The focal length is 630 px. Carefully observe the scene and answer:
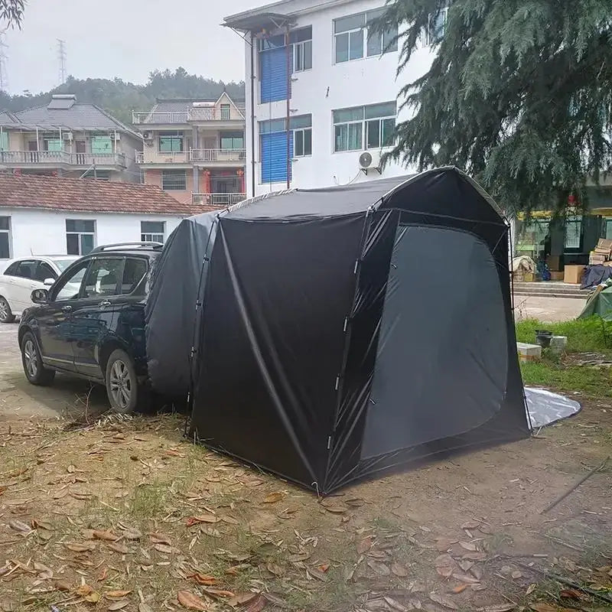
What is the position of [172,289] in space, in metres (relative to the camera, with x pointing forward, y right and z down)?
(5.88, -1.24, -0.15)

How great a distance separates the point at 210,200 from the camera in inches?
1684

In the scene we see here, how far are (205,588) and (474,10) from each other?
20.0ft

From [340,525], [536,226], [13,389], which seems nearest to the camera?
[340,525]

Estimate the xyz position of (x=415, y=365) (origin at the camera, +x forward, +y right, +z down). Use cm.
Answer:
(476, 83, 45)

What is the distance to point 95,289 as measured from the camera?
6.82 meters

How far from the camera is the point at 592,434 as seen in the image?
5520mm

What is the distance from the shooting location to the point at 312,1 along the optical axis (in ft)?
78.2

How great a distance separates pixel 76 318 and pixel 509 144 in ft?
17.0

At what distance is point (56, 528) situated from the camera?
12.1ft

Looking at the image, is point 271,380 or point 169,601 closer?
point 169,601

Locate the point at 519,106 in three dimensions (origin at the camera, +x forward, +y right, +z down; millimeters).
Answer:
(7445, 2519, -2347)

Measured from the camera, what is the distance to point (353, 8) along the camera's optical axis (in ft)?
76.2

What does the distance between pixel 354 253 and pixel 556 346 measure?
19.7 feet

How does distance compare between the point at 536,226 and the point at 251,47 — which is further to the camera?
the point at 251,47

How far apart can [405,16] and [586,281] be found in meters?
16.4

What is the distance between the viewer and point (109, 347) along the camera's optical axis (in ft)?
20.7

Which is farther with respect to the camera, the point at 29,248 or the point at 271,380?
the point at 29,248

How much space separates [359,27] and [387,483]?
21.9 meters

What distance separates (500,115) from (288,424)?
5097mm

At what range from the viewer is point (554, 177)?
24.2 feet

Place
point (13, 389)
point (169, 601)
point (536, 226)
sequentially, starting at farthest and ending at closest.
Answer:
point (536, 226), point (13, 389), point (169, 601)

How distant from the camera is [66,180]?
2291 cm
